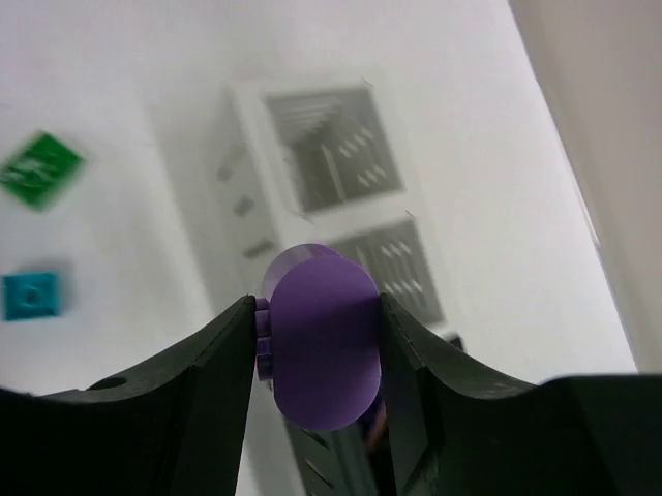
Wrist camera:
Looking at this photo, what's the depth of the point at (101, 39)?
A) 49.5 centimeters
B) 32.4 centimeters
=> B) 32.4 centimeters
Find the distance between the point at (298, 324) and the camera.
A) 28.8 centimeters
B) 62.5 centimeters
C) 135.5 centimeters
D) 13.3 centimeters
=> D) 13.3 centimeters
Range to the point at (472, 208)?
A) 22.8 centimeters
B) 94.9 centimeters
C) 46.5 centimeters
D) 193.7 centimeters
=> C) 46.5 centimeters
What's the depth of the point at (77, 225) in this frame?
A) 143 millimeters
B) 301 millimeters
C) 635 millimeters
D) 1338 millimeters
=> B) 301 millimeters
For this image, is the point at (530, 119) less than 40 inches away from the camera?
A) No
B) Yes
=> B) Yes
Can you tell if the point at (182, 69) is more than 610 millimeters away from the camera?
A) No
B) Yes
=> A) No
